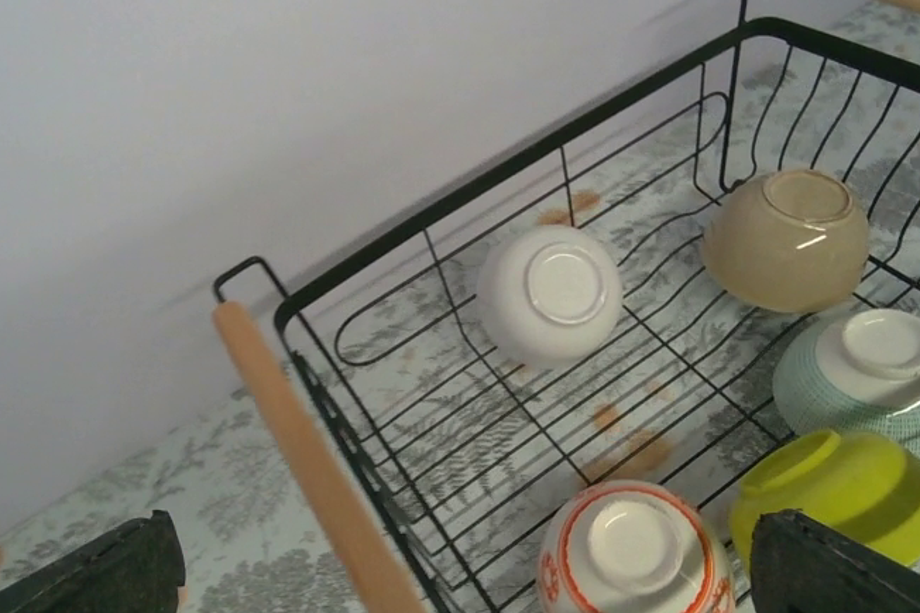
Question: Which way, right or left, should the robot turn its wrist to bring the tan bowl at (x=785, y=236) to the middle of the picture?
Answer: right

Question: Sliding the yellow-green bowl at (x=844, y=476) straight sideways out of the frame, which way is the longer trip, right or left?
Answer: left

